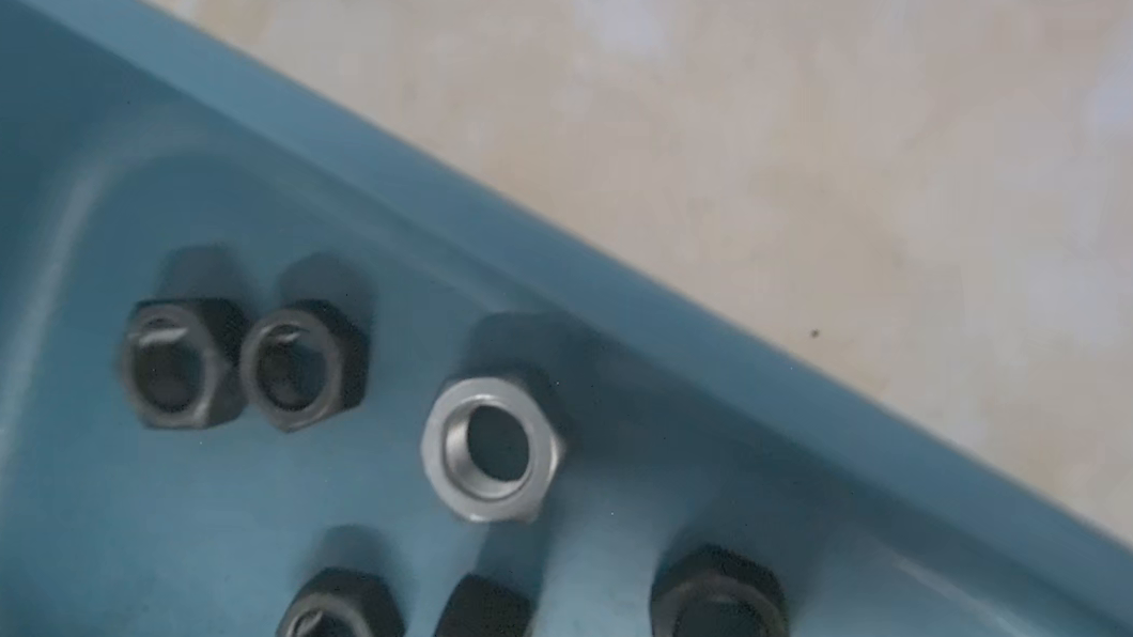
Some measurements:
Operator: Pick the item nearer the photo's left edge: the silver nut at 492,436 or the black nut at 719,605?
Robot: The silver nut
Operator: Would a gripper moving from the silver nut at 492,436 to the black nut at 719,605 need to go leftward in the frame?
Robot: No
